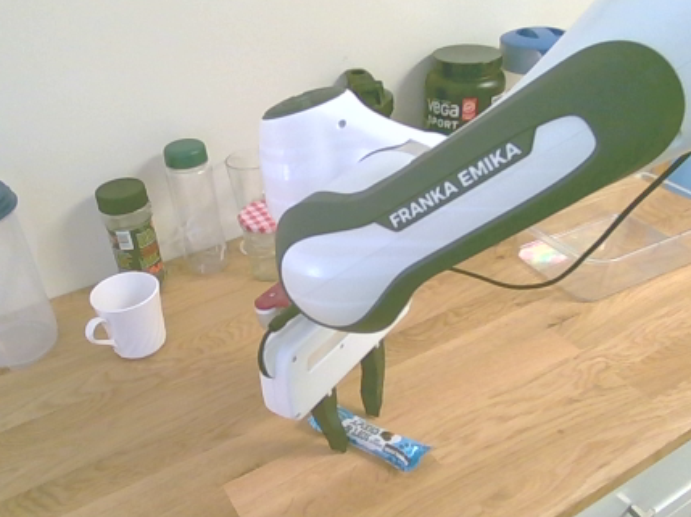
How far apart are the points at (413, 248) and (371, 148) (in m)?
0.130
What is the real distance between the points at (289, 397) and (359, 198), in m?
0.224
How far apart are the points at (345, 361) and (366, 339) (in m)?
0.035
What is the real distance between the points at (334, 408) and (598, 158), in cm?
37.1
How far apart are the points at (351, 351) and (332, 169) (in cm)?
18.8
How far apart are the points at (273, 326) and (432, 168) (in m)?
0.228
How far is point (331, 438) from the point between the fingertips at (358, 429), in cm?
4.4
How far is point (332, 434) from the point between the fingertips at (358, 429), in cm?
5.1
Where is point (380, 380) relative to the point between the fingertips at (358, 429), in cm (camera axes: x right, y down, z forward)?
2.3, -5.2, -0.8
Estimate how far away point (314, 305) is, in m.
0.402
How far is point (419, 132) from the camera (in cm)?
46.0
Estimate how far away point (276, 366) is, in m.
0.526
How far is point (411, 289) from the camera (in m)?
0.374
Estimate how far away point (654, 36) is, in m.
0.271
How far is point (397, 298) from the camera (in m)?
0.380
